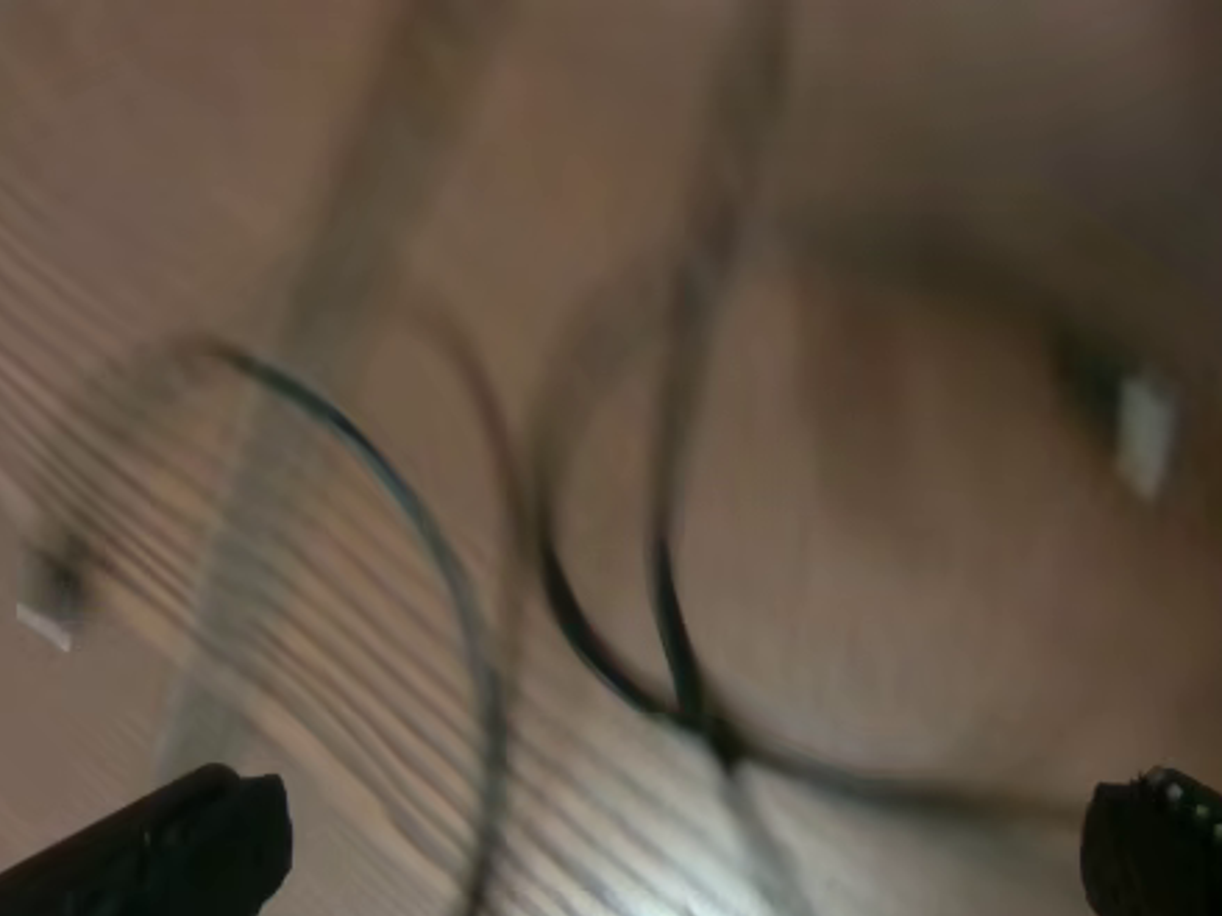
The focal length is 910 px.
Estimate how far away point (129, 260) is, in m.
0.290
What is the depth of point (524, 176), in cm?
26.0
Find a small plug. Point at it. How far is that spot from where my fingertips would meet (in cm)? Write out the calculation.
Where the fingertips would meet: at (682, 822), depth ≈ 9.5 cm
Small plug: at (57, 602), depth ≈ 28.5 cm
Forward = object depth - fingertip depth = 28.5 - 9.5 = 19.0 cm
Right of the fingertips ≈ -20.1 cm
Down from the fingertips ≈ -0.2 cm
Total distance = √(forward² + right² + down²) = √(19.0² + (-20.1)² + (-0.2)²) = 27.7 cm
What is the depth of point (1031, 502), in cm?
22.0
